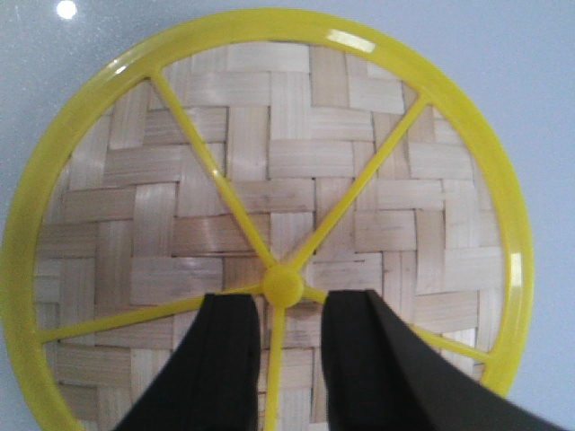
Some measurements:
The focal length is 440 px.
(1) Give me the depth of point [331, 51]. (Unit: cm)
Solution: Roughly 18.0 cm from the viewpoint.
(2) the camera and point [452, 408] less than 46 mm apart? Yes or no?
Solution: no
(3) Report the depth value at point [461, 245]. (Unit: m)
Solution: It's roughly 0.178 m from the lens.
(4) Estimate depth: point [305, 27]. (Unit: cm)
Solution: That's 18.2 cm.
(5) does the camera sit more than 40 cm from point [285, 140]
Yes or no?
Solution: no
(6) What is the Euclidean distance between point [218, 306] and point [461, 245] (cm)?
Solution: Approximately 11.5 cm.
